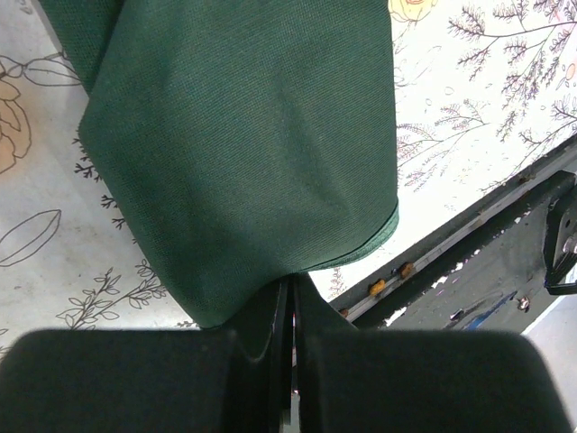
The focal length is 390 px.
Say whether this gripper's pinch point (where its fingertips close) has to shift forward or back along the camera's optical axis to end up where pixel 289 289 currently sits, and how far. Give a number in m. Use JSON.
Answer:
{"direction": "back", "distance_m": 0.034}

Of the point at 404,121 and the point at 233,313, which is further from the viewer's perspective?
the point at 404,121

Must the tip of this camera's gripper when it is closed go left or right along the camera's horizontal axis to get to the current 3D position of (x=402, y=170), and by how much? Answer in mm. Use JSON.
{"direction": "right", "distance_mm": 49}

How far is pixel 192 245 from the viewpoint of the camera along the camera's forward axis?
0.391ft

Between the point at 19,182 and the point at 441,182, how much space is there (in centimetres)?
16.9

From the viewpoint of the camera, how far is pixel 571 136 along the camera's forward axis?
259 millimetres

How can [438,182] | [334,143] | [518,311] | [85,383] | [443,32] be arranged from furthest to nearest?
[518,311]
[438,182]
[443,32]
[334,143]
[85,383]

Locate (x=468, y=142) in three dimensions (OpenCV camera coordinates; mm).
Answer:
(89, -36, 189)

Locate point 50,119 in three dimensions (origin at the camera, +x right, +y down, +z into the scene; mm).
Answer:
(-59, -24, 96)

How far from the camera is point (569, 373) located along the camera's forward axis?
0.441 m

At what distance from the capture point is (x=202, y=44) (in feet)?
0.337

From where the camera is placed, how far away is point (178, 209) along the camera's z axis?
4.49 inches

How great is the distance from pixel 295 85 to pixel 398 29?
54mm

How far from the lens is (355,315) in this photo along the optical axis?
203 mm

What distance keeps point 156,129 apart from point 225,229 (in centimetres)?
3.5

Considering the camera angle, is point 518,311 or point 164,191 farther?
point 518,311

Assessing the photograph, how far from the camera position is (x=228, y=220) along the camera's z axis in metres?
0.119

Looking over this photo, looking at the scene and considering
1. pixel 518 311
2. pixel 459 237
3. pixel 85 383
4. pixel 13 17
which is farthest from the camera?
pixel 518 311

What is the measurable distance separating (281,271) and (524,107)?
0.548 ft

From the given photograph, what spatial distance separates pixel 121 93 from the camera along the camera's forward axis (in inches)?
3.89

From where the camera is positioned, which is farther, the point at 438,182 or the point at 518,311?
the point at 518,311

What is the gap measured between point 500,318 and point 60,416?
304mm

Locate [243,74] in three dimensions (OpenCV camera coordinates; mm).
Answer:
(-13, -40, 110)

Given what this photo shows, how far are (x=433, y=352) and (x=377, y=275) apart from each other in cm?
17.8

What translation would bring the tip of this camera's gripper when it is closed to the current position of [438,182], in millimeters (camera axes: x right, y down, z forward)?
(72, -37, 38)

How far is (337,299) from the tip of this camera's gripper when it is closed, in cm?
4.6

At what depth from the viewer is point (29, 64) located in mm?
90
